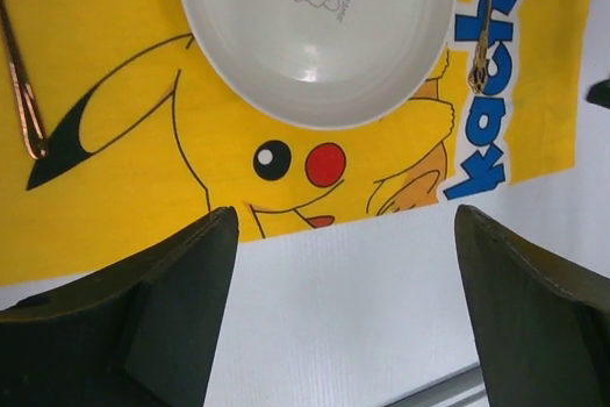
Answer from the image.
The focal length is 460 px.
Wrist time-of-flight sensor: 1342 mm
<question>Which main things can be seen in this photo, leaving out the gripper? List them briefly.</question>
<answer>round white dish, yellow cartoon mat, two slim metallic utensils, white surface</answer>
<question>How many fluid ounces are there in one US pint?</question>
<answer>16 fluid ounces</answer>
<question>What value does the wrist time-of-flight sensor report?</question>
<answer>1342 mm</answer>
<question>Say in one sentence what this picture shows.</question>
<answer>Two dark gripper fingers reach over a white surface where a yellow cartoon-character mat holds a round white dish with a slim metallic utensil on either side.</answer>
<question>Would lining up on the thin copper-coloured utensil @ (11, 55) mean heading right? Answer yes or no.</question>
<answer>No</answer>
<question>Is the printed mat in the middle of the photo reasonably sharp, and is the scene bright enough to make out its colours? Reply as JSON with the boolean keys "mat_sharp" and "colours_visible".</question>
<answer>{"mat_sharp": true, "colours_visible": true}</answer>
